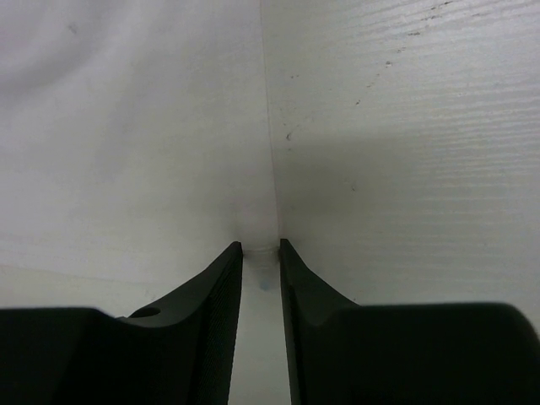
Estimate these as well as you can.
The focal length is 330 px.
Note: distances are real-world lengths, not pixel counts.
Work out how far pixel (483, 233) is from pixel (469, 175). Approx. 0.023 metres
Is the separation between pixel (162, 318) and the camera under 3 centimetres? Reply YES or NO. NO
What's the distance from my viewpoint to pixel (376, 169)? Approx. 0.128 metres
